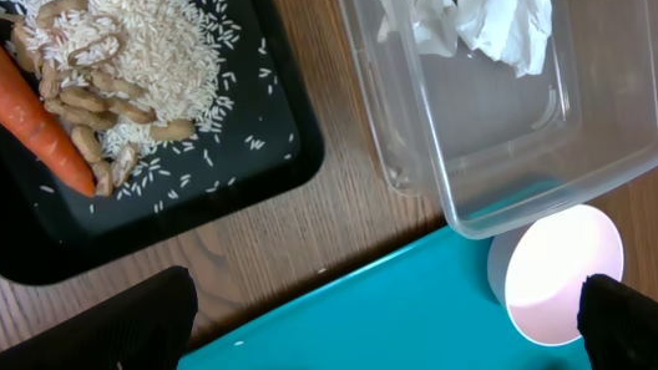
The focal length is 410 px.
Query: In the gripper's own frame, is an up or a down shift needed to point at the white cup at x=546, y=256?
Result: down
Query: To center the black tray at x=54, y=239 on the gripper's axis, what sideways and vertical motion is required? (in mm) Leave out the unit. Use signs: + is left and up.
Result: (207, -89)
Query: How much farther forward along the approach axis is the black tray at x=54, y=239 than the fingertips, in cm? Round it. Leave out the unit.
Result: 13
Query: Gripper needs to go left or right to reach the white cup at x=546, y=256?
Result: right
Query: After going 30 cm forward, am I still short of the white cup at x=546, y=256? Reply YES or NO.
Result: NO.
